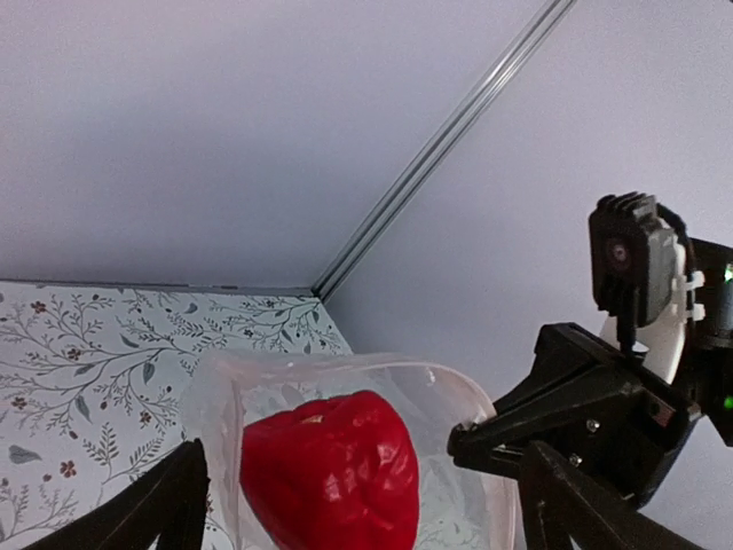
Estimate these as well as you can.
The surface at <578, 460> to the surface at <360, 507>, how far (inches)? about 4.2 inches
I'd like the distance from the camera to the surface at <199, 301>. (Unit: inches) about 21.0 inches
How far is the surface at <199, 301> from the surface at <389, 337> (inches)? about 13.5 inches
